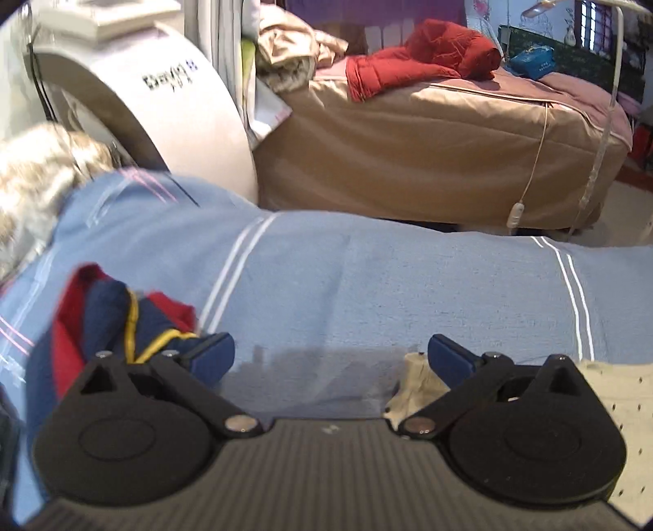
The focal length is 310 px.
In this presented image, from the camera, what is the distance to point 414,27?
1206 mm

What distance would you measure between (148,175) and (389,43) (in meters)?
1.54

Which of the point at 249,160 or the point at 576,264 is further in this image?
the point at 249,160

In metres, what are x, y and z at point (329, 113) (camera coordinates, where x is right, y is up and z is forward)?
(-0.001, 0.421, 0.785)

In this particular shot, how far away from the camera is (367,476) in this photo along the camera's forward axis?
0.04 m

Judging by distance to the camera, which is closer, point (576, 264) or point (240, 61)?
point (576, 264)

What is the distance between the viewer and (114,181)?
0.36 meters

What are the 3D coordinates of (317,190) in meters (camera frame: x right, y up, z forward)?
(-0.042, 0.234, 0.956)

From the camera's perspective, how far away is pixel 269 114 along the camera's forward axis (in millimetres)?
781

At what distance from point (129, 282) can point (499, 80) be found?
1.09 m

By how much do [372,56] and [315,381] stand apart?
989 millimetres

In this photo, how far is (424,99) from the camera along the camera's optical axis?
2.270 feet

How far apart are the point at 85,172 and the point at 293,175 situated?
25.95 inches

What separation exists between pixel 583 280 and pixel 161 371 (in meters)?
0.32

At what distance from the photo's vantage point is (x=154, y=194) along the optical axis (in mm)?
369

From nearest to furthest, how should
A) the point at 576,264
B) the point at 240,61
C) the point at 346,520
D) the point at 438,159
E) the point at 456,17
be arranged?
the point at 346,520
the point at 576,264
the point at 240,61
the point at 438,159
the point at 456,17

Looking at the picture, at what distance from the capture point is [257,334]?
0.21m

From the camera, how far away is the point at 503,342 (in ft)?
0.62

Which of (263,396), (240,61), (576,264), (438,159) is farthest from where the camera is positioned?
(438,159)

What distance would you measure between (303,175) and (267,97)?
277mm

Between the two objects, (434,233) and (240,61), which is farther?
(240,61)

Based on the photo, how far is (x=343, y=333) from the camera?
8.28 inches

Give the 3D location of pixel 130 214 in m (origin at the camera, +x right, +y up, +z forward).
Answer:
(-0.257, 0.062, 0.326)
